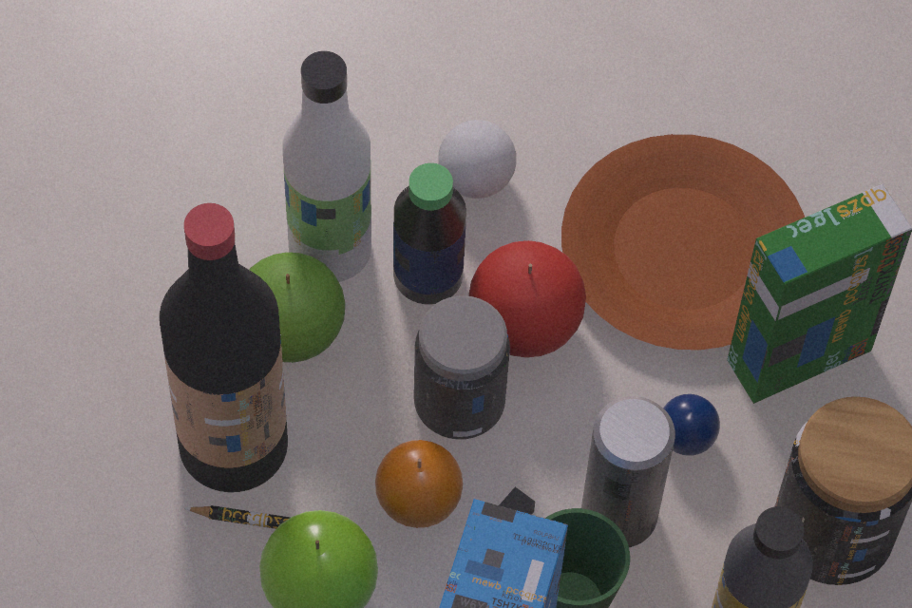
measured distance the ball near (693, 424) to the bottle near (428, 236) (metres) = 0.22
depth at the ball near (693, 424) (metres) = 1.87
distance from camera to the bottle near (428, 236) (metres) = 1.88
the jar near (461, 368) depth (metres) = 1.82
